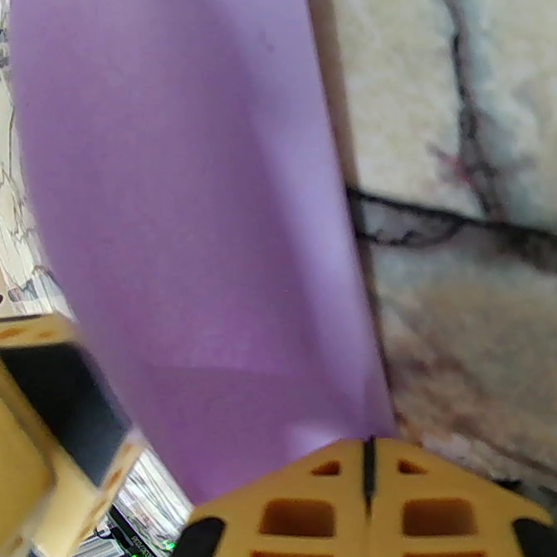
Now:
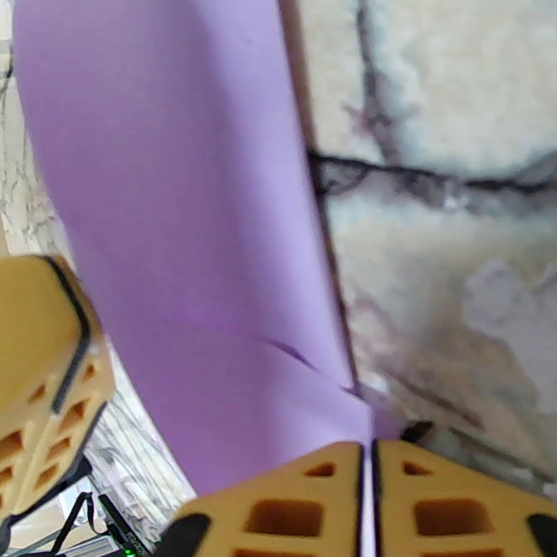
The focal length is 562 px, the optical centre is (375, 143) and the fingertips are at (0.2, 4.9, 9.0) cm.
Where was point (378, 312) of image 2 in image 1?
[464, 375]
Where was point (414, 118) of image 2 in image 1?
[528, 170]
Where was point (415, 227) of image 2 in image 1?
[521, 291]
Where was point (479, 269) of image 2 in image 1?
out of view
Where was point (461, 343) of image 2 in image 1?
out of view
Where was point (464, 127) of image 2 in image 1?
out of view
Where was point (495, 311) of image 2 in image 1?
out of view
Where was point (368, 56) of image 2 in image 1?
[466, 91]
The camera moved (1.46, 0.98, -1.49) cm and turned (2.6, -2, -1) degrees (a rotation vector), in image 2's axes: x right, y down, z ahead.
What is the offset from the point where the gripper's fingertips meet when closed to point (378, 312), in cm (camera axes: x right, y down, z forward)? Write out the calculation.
Same point in image 1: (464, 375)
Lens distortion: small
Without the rotation = (464, 375) rotated by (-2.6, 2, 1) degrees = (482, 409)
Shift in x = 482 - 378 = 104 px
Pixels from centre = 482 - 375 = 107 px
Depth = (focal length * move right - pixels from centre * move ahead) / shift = (562 * 1.46 - 107 * (-1.49)) / 104 = (820.52 - (-159.43)) / 104 = 979.95 / 104 = 9.4 cm
Right of the camera = (x - centre x) * depth / focal length = (378 - 375) * 9.4 / 562 = 0.1 cm
Down from the camera = (y - centre y) * depth / focal length = (312 - 143) * 9.4 / 562 = 2.8 cm
From the fingertips = (right, down, depth) - fingertips = (0.1, 2.8, 9.4) - (0.2, 4.9, 9.0) = (-0.1, -2.1, 0.4) cm
Would the fingertips close on that exact spot? maybe
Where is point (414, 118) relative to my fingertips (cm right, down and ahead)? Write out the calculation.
Same point in image 1: (528, 170)
Lens distortion: small
Without the rotation = (528, 170) rotated by (-2.6, 2, 1) degrees = (549, 199)
Shift in x = 549 - 414 = 135 px
Pixels from centre = 549 - 375 = 174 px
Depth = (focal length * move right - pixels from centre * move ahead) / shift = (562 * 1.46 - 174 * (-1.49)) / 135 = (820.52 - (-259.26)) / 135 = 1079.78 / 135 = 8.0 cm
Right of the camera = (x - centre x) * depth / focal length = (414 - 375) * 8.0 / 562 = 0.6 cm
Down from the camera = (y - centre y) * depth / focal length = (118 - 143) * 8.0 / 562 = -0.4 cm
From the fingertips = (right, down, depth) - fingertips = (0.6, -0.4, 8.0) - (0.2, 4.9, 9.0) = (0.4, -5.3, -1.0) cm
Would the fingertips close on that exact spot? no
